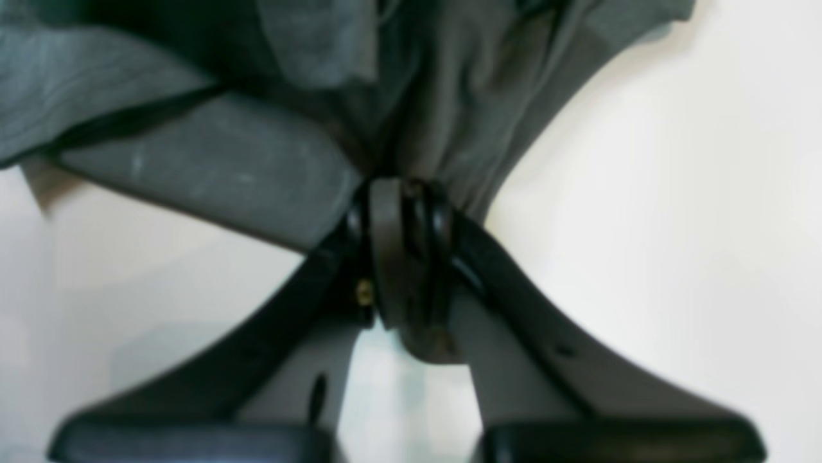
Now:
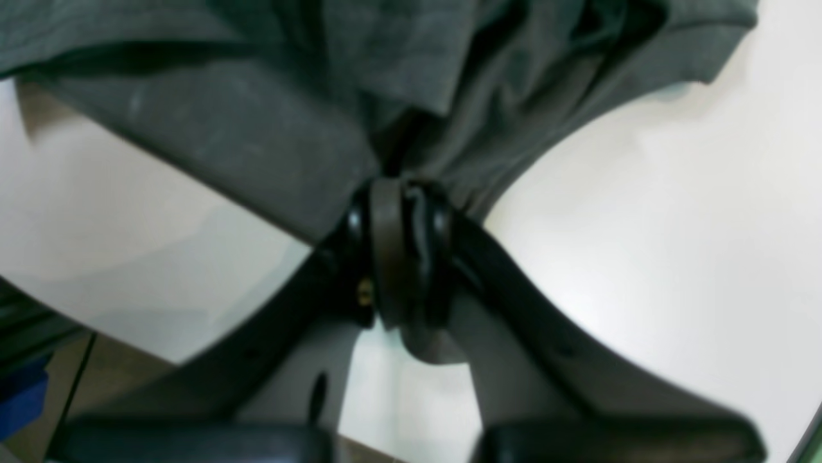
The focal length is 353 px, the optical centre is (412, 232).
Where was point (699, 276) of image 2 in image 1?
out of view
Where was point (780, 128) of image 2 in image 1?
hidden
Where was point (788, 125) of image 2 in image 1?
hidden
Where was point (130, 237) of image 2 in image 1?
out of view
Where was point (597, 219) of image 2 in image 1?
out of view
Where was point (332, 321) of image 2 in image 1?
on the gripper
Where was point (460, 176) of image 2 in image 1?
moved
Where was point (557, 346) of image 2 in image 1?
on the gripper
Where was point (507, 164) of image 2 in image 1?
moved
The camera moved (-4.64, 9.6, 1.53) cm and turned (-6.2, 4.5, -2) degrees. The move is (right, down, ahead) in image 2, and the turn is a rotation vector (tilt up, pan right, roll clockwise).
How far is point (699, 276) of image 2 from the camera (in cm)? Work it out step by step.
Same point in image 1: out of view, so can't triangulate
Estimated depth ≈ 12.5 cm
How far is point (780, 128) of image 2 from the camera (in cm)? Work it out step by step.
Same point in image 1: hidden, so can't triangulate
Estimated depth ≈ 11.9 cm
